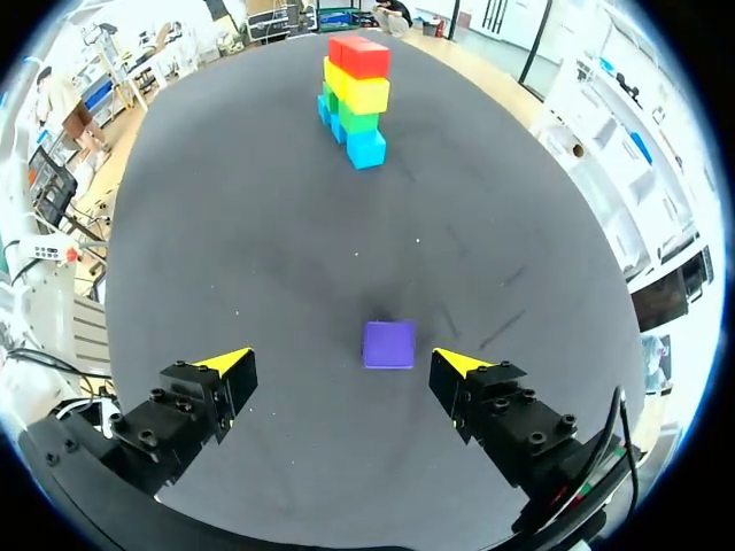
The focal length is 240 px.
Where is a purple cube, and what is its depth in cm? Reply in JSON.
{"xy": [391, 343], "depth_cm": 14.2}
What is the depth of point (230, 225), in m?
0.208
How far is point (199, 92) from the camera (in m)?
0.333
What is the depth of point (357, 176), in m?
0.229
